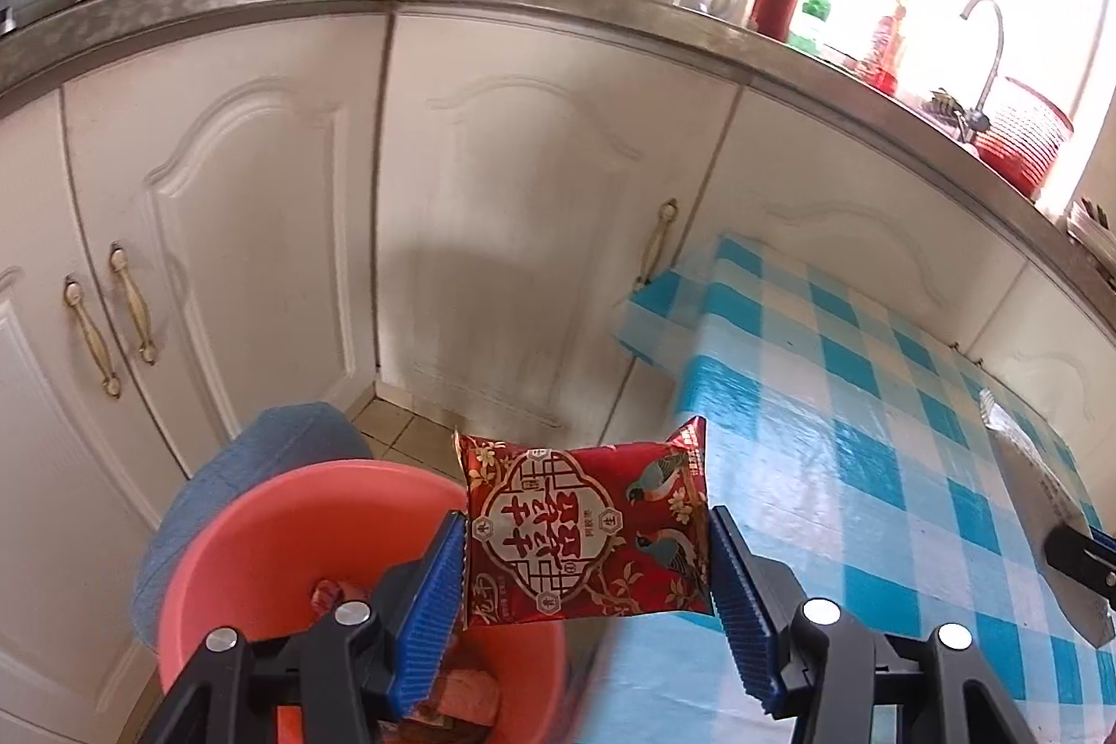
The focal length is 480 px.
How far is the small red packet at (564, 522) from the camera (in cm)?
11.7
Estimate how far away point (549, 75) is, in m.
0.432
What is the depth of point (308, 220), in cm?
48.3
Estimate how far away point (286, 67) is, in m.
0.321
